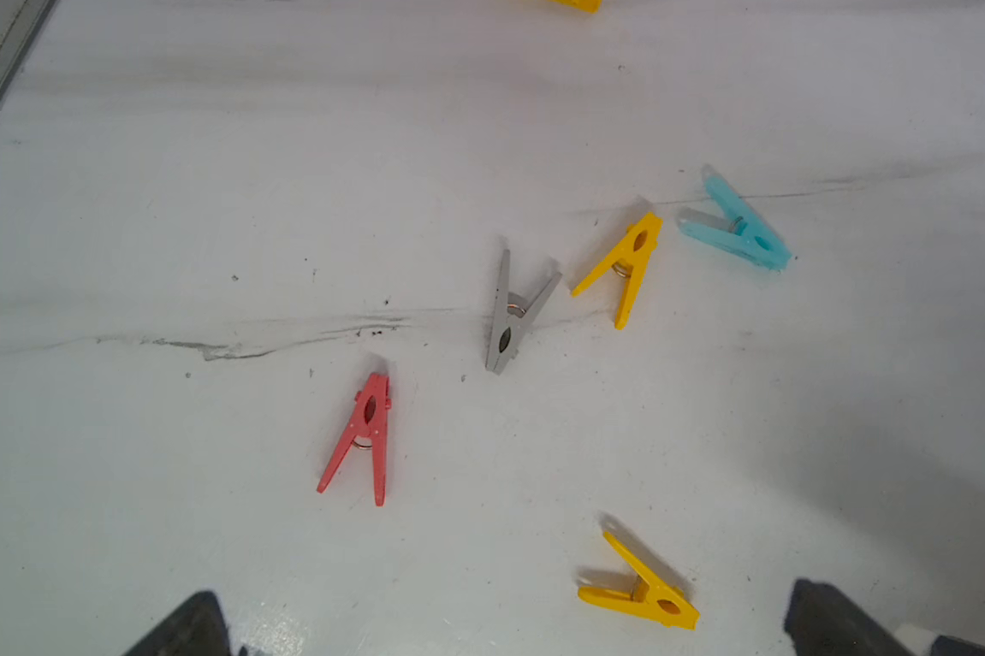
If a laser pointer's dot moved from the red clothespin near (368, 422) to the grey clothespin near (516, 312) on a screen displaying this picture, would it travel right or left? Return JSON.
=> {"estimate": "right"}
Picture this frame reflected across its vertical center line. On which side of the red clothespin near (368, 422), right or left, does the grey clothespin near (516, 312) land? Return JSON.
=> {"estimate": "left"}
